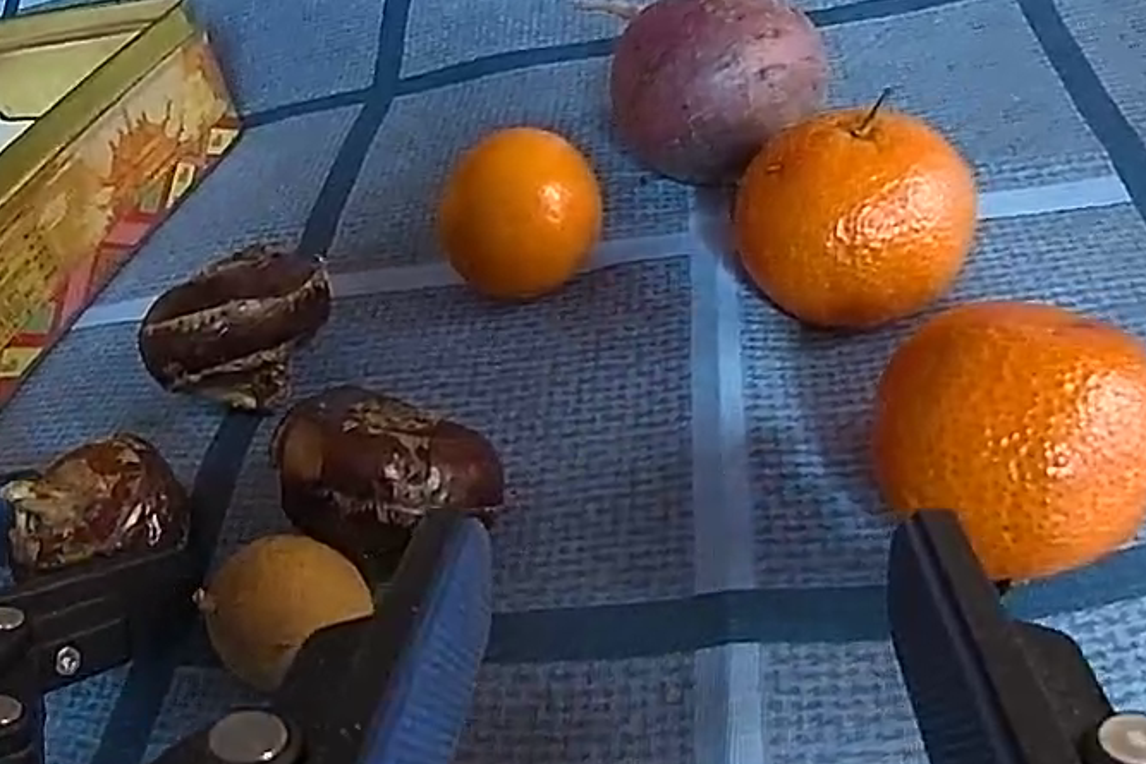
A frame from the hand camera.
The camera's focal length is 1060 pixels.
Query: Estimate depth: the gold tin tray. (Unit: cm)
Result: 27.4
Query: What depth would a depth sensor at the camera report for the purple fruit? (Unit: cm)
Result: 23.4
Query: From this vantage point, how far off is the orange at (1017,416)? (Unit: cm)
Result: 14.1
Query: How wide is the tangerine at (521,200) from the gripper's point of view? (Unit: cm)
Result: 3.6
